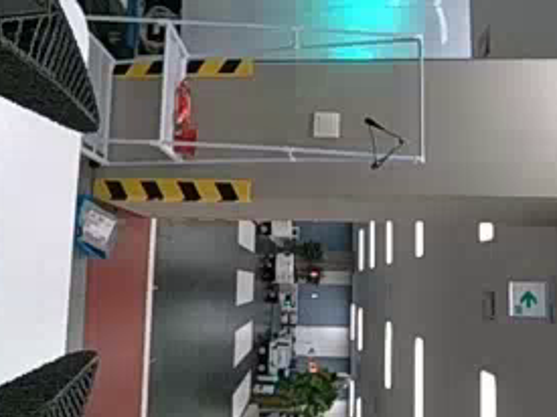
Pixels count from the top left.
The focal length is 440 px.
Tell me if the sign located at (529, 292) is wider than 0.2m. (Y/N) Y.
depth from camera for the sign located at (529, 292)
Give it in metres. About 2.8m.
